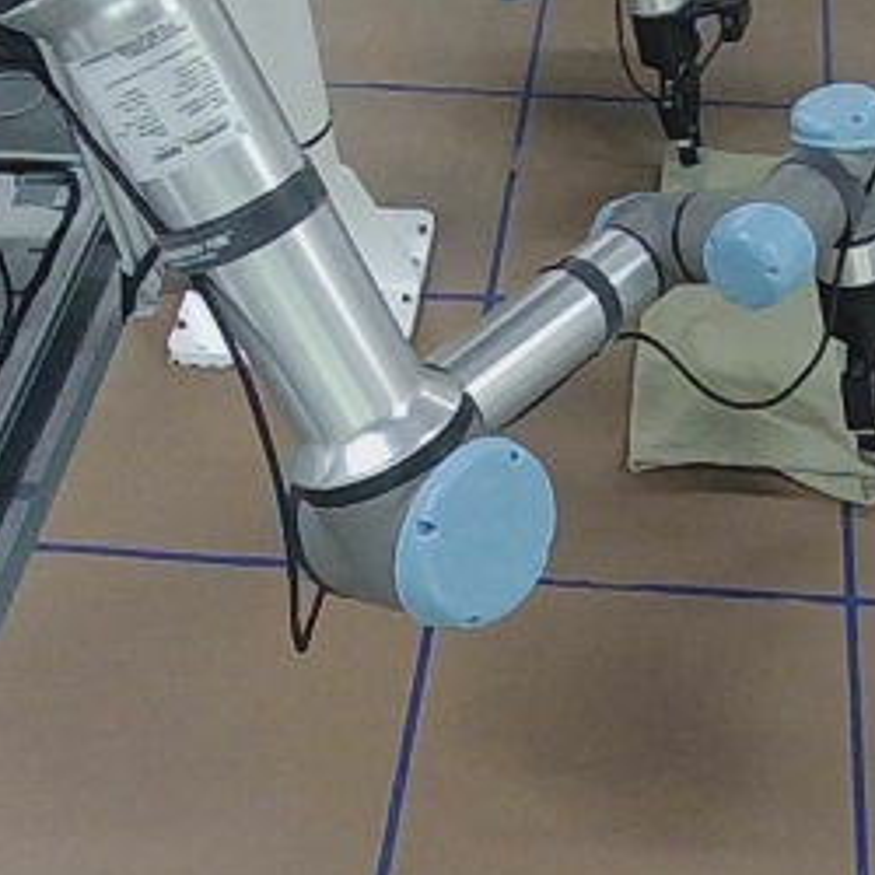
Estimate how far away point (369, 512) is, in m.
0.746
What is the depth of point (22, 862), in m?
1.084
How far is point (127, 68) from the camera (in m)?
0.614
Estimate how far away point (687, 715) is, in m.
1.165
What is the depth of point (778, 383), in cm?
110.1
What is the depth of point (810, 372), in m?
1.071
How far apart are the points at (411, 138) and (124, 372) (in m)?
0.506
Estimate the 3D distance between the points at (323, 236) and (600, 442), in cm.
68.9
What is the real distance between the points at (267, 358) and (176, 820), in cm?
53.8
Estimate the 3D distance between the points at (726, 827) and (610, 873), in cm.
10.7
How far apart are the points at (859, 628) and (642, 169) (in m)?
0.729
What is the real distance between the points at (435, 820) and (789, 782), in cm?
30.7
